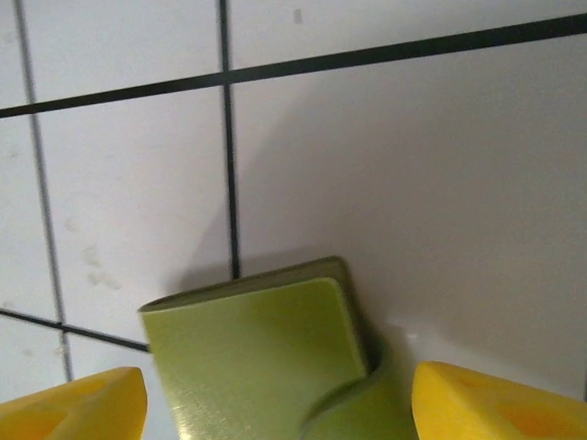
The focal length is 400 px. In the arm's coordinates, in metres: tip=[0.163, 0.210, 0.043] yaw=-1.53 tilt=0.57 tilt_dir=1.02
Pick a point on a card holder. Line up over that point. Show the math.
Card holder: at (258, 388)
Where the gripper would land: (304, 358)
Offset right in the picture ~ -0.013 m
Offset up in the picture ~ -0.011 m
Picture right, in the arm's axes = (cos(yaw), sin(yaw)) = (cos(-1.53), sin(-1.53)) = (0.041, -0.999)
Picture up, in the arm's axes = (-sin(yaw), cos(yaw)) = (0.999, 0.041)
Move = offset right * picture right + offset up * picture up = -0.013 * (0.041, -0.999) + (-0.011) * (0.999, 0.041) = (-0.012, 0.013) m
Goal = tip + move = (0.163, 0.210) + (-0.012, 0.013) = (0.151, 0.223) m
Distance to move = sqrt((-0.012)**2 + 0.013**2) = 0.018 m
Lined up before moving (within 0.02 m)? 0.018 < 0.02, so yes
